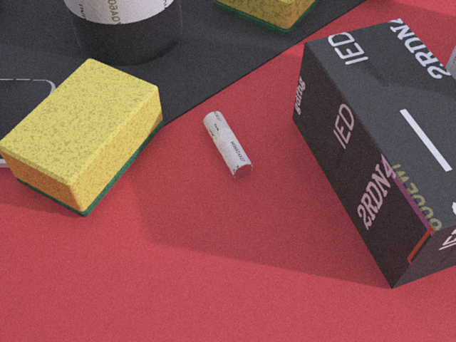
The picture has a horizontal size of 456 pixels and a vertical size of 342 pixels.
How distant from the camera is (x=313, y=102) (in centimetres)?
30.0

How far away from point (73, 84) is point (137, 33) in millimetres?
71

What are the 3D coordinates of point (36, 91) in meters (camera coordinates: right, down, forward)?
(-0.139, -0.058, 0.346)

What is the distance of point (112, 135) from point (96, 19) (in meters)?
0.105

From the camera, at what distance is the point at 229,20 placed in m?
0.406

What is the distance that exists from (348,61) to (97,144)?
0.153 metres

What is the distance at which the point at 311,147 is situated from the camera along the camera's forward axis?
325 millimetres

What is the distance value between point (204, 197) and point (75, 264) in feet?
0.286

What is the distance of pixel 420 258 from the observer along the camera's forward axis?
239mm

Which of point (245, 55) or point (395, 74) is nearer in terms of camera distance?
point (395, 74)

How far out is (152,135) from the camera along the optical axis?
328 mm

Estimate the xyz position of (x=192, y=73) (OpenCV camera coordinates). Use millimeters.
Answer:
(-27, -76, 369)

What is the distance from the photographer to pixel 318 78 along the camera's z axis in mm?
282

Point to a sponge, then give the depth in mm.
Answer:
[84, 136], 282 mm

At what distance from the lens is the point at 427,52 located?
28.1cm

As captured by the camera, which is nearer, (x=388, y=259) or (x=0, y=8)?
(x=388, y=259)

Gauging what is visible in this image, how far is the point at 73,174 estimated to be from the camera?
0.874 feet

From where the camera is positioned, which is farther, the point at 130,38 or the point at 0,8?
the point at 0,8
